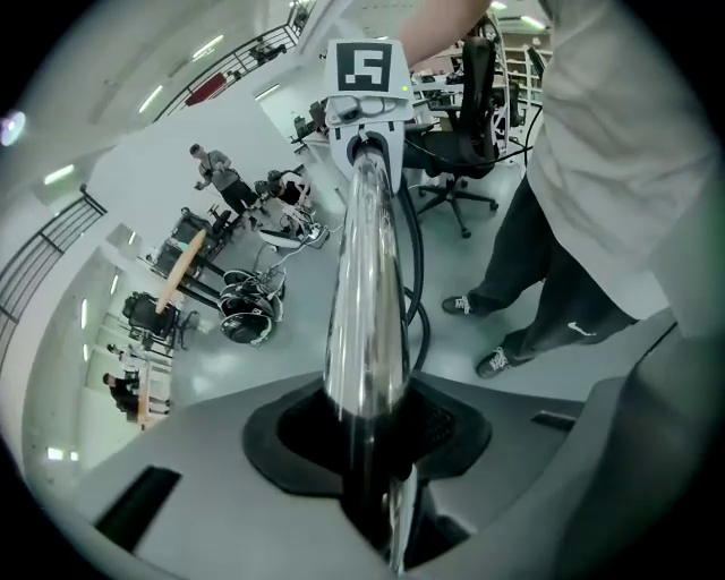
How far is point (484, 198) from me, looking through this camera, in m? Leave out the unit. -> 1.037
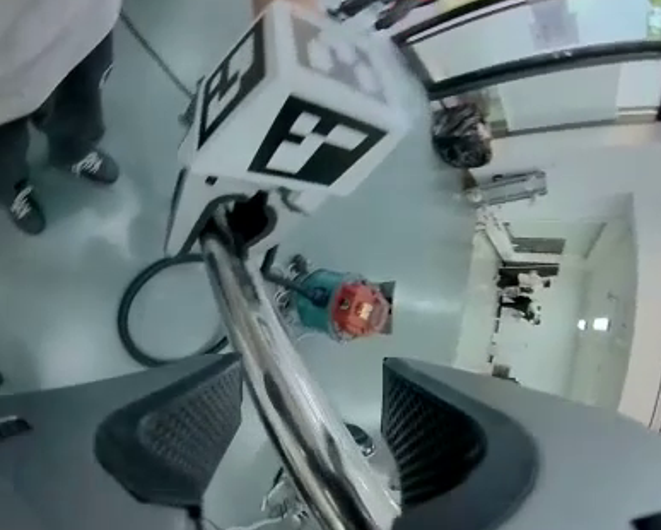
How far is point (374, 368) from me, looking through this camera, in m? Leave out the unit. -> 2.091
